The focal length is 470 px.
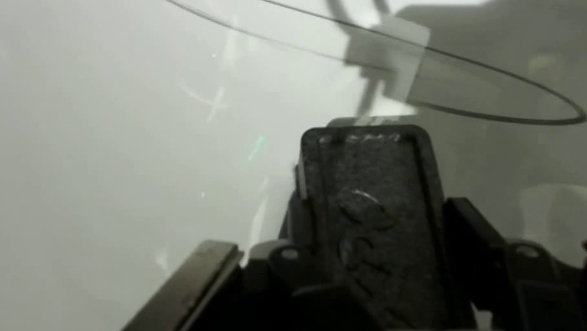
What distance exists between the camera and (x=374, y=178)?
0.168 m

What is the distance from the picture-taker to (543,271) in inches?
4.55

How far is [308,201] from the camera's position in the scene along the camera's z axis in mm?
156

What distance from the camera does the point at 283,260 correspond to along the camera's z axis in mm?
120

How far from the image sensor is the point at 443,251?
0.499 feet

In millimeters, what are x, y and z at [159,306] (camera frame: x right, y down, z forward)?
(-28, 30, 100)

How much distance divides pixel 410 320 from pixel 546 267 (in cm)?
4.2

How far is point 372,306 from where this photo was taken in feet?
0.467

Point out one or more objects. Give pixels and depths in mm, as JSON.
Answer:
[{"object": "eraser", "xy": [374, 164], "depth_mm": 171}]

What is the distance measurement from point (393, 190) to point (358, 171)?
14 millimetres

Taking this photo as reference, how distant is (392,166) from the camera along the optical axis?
17.2 centimetres

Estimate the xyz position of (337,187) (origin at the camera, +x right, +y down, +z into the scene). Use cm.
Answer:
(1.5, 0.8, 16.5)

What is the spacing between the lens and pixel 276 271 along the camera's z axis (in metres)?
0.115

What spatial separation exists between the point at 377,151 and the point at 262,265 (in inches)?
2.77
